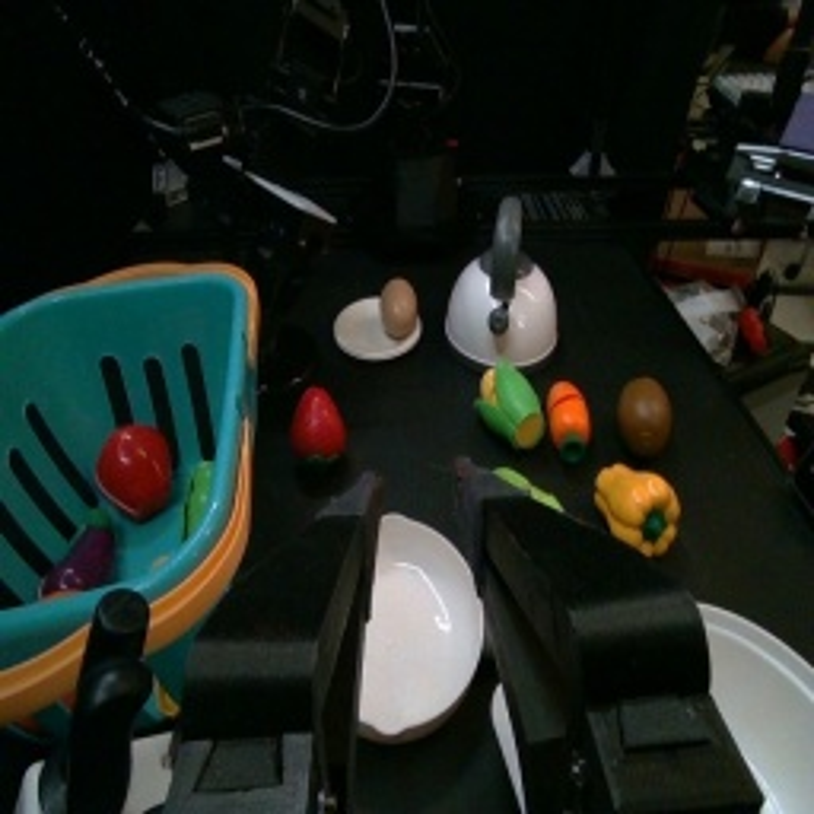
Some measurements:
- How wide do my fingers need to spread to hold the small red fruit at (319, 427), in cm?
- 4 cm.
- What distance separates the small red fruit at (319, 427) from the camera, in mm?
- 408 mm.
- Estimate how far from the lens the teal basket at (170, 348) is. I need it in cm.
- 39 cm.
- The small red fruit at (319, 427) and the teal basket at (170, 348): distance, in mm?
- 126 mm.
